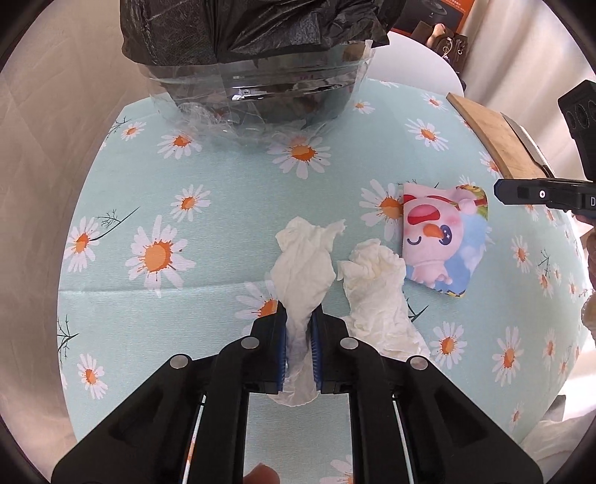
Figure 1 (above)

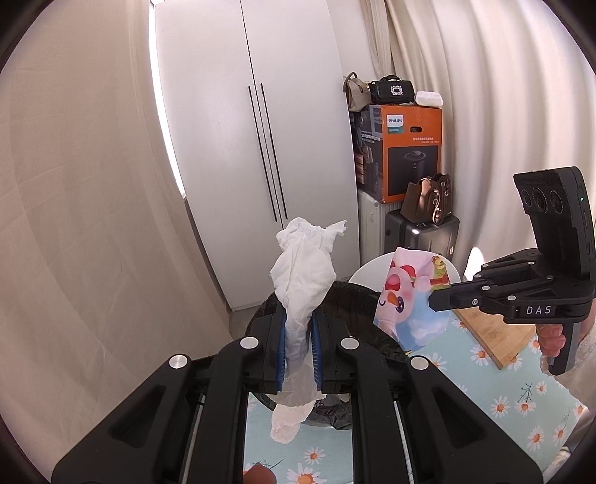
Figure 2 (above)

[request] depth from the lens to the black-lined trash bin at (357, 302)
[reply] 0.392 m.
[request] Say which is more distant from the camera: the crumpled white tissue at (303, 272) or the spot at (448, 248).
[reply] The spot at (448, 248).
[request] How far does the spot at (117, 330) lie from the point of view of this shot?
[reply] 0.382 m.
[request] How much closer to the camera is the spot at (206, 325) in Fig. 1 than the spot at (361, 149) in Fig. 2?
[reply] 1.080 m.
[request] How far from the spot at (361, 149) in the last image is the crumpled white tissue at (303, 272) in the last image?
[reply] 1.302 m.
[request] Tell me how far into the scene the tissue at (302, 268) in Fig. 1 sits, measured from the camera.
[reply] 0.113 m.
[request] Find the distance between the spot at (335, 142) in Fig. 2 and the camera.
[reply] 1.212 m.
